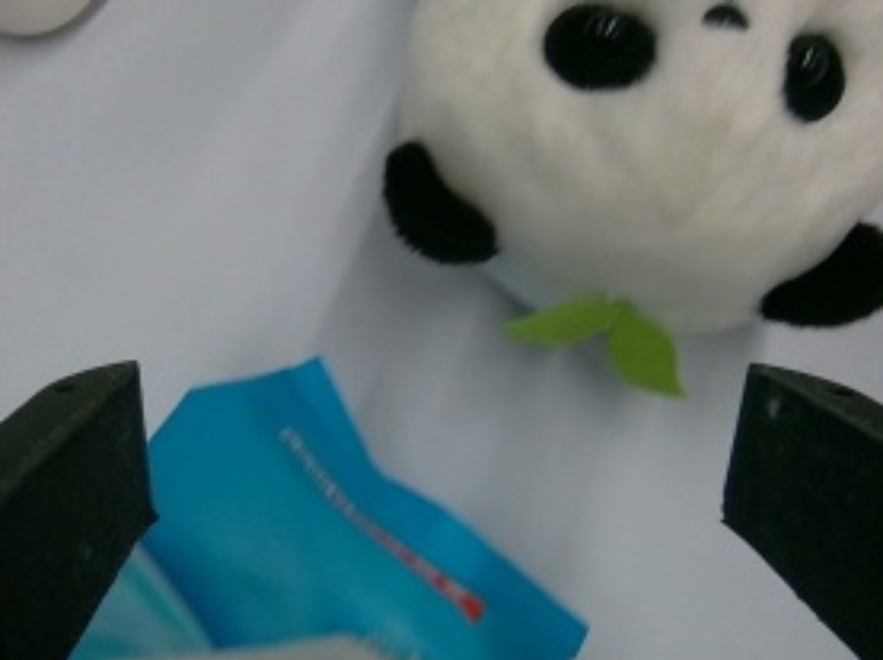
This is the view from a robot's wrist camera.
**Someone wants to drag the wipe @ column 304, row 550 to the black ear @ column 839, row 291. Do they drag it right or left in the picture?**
right

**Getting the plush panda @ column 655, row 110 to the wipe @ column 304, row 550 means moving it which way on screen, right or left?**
left

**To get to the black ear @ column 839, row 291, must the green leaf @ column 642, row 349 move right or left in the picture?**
right

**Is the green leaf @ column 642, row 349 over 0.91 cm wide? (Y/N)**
Y

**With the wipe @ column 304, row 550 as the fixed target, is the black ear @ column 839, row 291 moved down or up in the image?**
down

